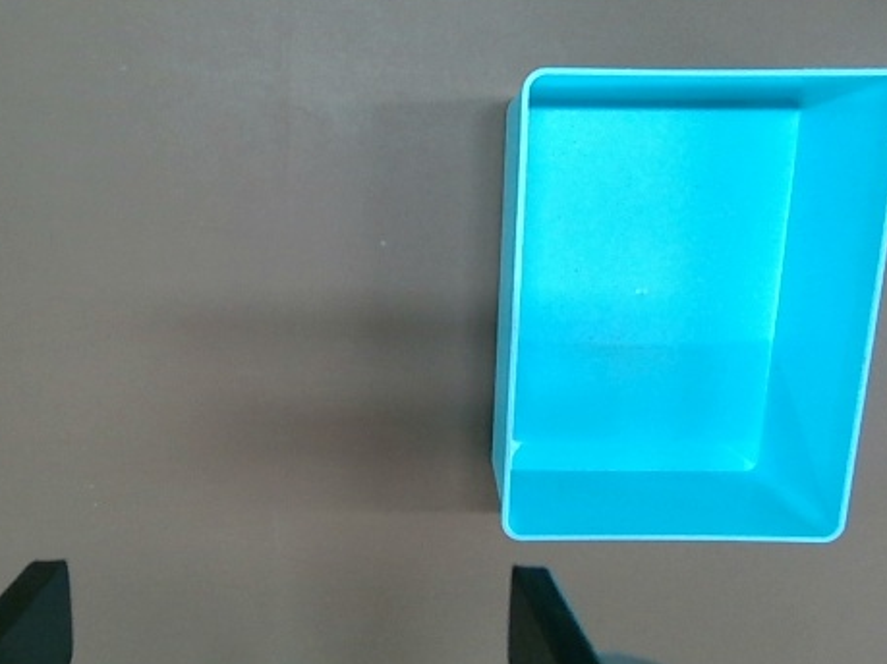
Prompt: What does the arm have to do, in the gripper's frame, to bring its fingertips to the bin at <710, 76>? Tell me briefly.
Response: 240 mm right, 172 mm up and 318 mm forward.

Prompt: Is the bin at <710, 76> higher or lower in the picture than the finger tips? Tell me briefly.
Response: The bin at <710, 76> is higher in the picture.

